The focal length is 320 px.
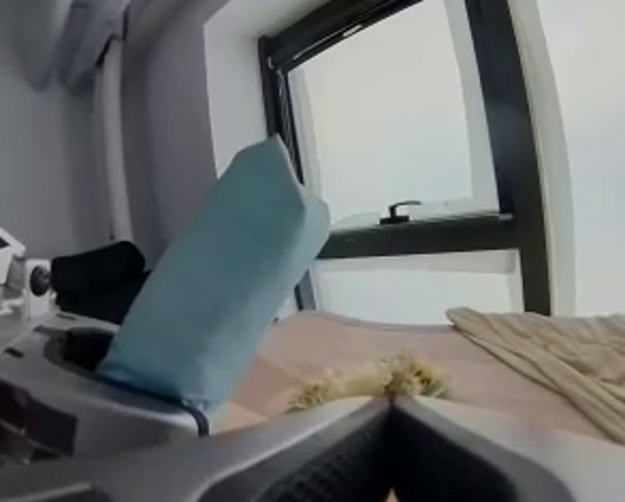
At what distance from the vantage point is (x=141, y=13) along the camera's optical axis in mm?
1278

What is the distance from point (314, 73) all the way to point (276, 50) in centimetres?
21.1

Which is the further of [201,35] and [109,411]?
[201,35]

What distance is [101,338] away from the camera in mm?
193

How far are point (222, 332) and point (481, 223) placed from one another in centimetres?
86.7

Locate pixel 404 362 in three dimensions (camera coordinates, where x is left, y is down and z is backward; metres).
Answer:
(-0.117, 0.149, -0.404)

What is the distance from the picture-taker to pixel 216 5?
102.7cm

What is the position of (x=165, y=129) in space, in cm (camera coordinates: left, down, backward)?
(69.2, -54.4, -142.0)

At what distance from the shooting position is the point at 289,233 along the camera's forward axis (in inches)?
5.87

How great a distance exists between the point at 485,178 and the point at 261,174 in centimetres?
90.8

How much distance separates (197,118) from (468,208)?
104.4 cm

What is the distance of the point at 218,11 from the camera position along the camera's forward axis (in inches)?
40.25

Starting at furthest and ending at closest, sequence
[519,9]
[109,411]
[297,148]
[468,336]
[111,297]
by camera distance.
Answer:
[297,148]
[111,297]
[519,9]
[468,336]
[109,411]

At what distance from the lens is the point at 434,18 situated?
83.4 centimetres

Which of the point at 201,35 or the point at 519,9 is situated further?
the point at 201,35

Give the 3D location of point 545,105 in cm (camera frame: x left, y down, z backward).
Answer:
(-61.6, -40.0, -67.7)

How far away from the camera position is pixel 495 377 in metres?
0.417

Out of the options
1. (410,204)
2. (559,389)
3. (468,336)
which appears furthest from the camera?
(410,204)

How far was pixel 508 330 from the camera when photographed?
514 millimetres

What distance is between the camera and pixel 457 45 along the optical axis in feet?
2.667

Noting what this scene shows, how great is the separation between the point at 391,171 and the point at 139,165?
52.94 inches

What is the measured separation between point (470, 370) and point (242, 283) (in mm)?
452

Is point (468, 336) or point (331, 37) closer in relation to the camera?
point (468, 336)
